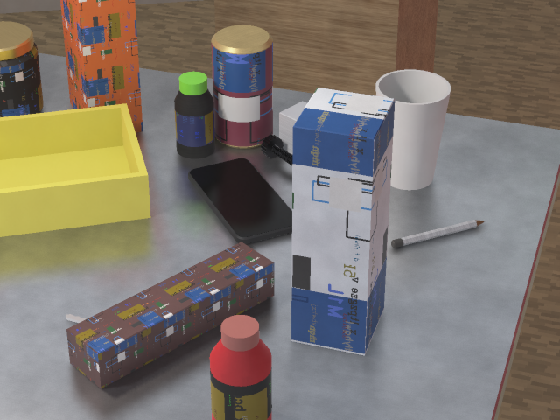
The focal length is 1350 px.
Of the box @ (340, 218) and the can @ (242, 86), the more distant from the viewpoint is the can.
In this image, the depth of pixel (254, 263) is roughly 1.24 m.
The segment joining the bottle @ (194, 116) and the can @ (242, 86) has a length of 0.06 m.
